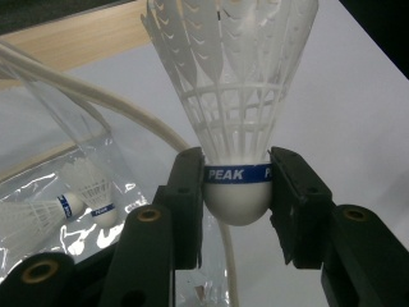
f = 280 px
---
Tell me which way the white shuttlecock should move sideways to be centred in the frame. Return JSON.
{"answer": "right"}
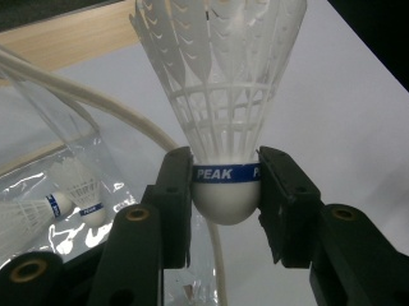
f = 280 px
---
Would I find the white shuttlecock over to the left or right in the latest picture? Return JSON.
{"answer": "left"}
